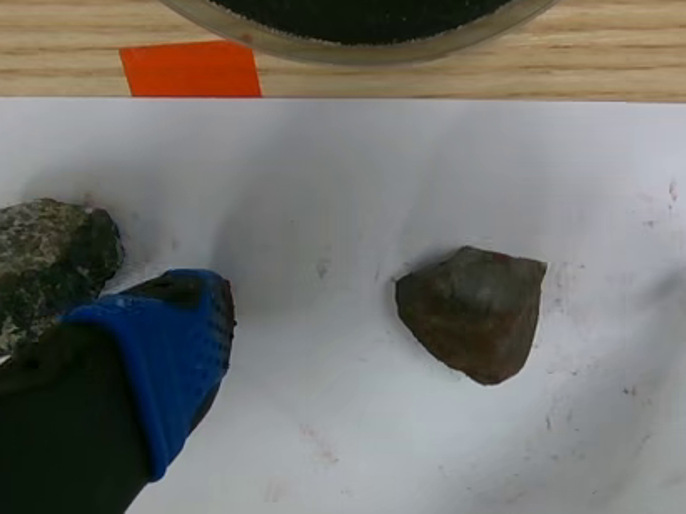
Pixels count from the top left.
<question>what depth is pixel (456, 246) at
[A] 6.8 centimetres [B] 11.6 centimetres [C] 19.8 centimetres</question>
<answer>[B] 11.6 centimetres</answer>
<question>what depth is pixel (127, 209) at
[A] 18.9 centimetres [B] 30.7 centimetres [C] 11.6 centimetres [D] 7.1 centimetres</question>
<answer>[C] 11.6 centimetres</answer>
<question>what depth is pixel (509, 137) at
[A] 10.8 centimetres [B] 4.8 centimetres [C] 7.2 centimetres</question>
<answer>[A] 10.8 centimetres</answer>
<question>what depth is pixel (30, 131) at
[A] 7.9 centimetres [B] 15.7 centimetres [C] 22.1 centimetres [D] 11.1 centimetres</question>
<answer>[D] 11.1 centimetres</answer>
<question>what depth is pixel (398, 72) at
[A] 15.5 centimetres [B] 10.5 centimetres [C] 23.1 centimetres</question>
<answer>[B] 10.5 centimetres</answer>
